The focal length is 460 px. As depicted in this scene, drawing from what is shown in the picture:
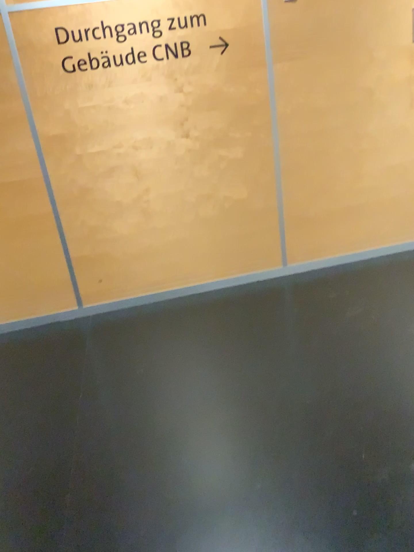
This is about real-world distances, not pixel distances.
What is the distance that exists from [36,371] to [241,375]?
4.13 feet

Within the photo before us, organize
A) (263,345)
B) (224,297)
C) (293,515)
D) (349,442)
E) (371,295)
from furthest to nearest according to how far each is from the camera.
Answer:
(224,297), (371,295), (263,345), (349,442), (293,515)

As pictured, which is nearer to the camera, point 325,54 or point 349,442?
point 349,442

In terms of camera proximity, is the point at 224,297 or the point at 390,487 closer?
the point at 390,487

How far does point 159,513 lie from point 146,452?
332 millimetres

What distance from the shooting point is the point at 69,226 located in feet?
10.8

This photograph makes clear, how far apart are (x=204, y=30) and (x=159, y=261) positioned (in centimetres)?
162

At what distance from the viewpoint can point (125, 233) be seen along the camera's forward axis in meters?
3.38

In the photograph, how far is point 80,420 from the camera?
7.45 feet

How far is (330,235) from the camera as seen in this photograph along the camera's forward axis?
368 centimetres

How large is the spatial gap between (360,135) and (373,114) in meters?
0.17

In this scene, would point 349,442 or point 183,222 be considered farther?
point 183,222

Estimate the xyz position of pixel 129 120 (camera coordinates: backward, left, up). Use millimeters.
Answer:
(-3119, 521, 1014)

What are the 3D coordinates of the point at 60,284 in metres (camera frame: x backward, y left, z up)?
(-3.41, 1.08, -0.11)

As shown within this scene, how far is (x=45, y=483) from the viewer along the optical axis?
1912mm

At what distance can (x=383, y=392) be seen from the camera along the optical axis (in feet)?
7.04

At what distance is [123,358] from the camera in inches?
109

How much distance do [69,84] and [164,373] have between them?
6.36ft

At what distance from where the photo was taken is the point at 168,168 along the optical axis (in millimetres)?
3277

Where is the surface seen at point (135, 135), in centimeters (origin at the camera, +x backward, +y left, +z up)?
(-316, 48, 92)

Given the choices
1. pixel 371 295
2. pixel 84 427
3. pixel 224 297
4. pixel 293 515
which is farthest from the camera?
pixel 224 297

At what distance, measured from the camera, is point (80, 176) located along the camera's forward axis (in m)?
3.19

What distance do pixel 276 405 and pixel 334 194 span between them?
1.98m
